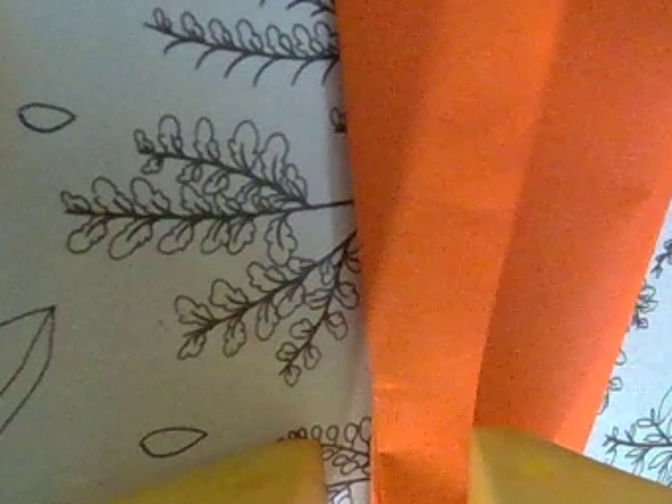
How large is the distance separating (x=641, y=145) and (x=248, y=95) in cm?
5.0

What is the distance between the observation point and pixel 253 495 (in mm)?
78

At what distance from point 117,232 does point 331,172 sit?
0.02m

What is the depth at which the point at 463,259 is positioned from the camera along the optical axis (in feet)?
0.29

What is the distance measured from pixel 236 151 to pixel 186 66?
0.01 metres

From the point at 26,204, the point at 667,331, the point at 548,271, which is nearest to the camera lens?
the point at 26,204

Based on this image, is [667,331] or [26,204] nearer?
[26,204]

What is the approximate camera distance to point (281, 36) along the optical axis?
0.262 feet

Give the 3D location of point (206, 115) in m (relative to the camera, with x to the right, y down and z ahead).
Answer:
(-0.013, -0.014, 0.078)

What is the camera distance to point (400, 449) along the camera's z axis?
9.7 centimetres

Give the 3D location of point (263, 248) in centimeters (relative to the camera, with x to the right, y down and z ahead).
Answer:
(-0.8, -0.1, 8.5)

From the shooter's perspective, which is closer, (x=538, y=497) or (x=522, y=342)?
(x=538, y=497)

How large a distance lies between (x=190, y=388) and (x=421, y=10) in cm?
4.7

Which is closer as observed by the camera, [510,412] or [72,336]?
[72,336]

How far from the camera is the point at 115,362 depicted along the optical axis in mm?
81

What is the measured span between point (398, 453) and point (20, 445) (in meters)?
0.04

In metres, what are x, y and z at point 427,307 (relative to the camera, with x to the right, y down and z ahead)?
(0.011, 0.006, 0.091)

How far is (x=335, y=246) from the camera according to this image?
3.53 inches

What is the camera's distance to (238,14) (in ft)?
0.25

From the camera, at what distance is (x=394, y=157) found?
0.08m

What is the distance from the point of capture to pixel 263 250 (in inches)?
3.36

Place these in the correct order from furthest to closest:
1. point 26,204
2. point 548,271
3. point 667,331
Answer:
point 667,331 → point 548,271 → point 26,204
